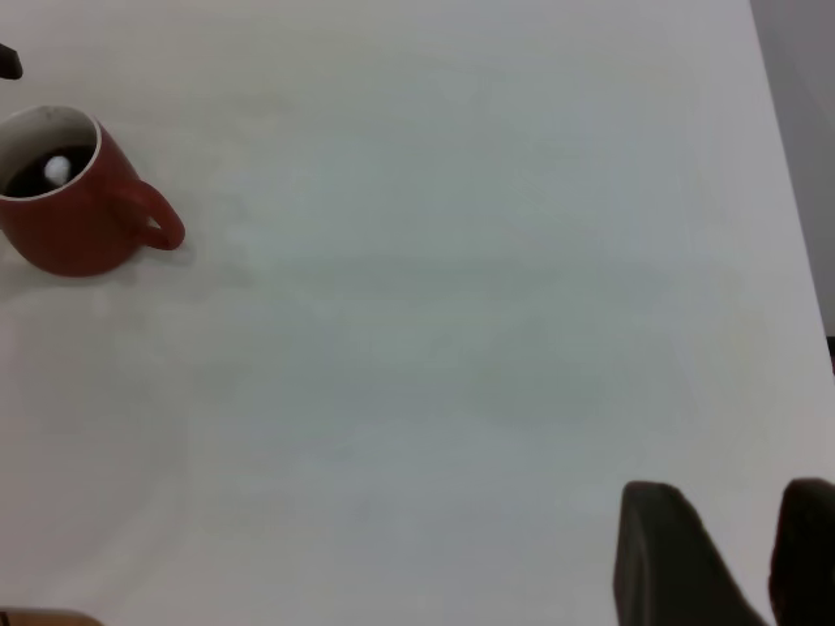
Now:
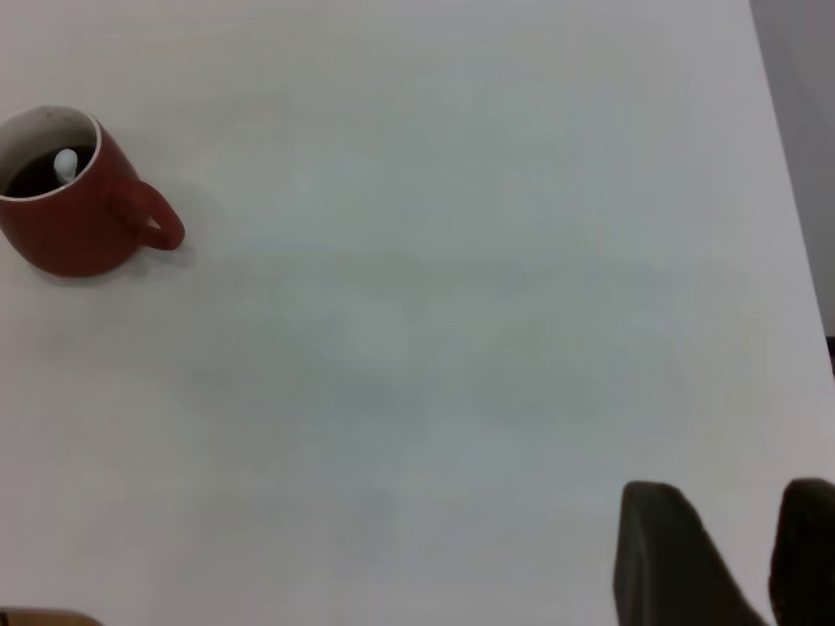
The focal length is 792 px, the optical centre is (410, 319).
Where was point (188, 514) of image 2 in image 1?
[189, 514]
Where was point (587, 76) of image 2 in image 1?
[588, 75]
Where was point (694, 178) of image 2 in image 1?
[695, 177]
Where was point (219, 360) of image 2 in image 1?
[220, 360]
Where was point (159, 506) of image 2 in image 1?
[160, 506]
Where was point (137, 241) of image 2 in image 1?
[137, 241]
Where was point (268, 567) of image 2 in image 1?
[268, 568]
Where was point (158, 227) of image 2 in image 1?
[158, 227]
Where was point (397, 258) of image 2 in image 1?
[397, 258]
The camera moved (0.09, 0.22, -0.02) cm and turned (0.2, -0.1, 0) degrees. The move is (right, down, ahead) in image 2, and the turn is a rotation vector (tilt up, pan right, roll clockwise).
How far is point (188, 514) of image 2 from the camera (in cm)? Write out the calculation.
Same point in image 1: (189, 514)
Lens distortion: small
With the camera's turn undone = (189, 514) rotated by (-0.2, 0.1, 0) degrees = (190, 517)
Disparity in y = 517 - 514 = 3 px, too small to triangulate
Depth by eye ≈ 48.3 cm
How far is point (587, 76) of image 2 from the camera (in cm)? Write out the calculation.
Same point in image 1: (588, 75)
Lens distortion: small
With the camera's turn undone = (588, 75) rotated by (-0.2, 0.1, 0) degrees = (589, 78)
Disparity in x = 589 - 587 = 2 px, too small to triangulate
Depth by eye ≈ 65.8 cm
